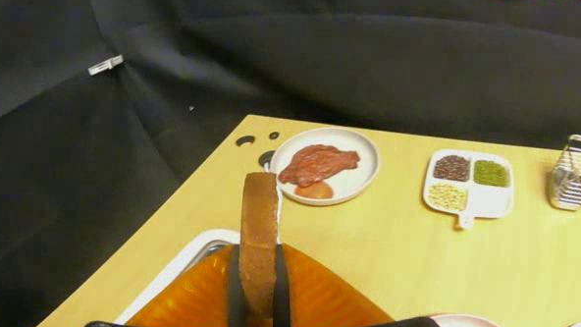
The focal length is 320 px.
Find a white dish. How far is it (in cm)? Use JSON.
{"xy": [351, 180], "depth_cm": 54.1}
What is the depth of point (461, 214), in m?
0.403
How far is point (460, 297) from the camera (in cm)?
29.7
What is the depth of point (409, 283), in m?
0.344
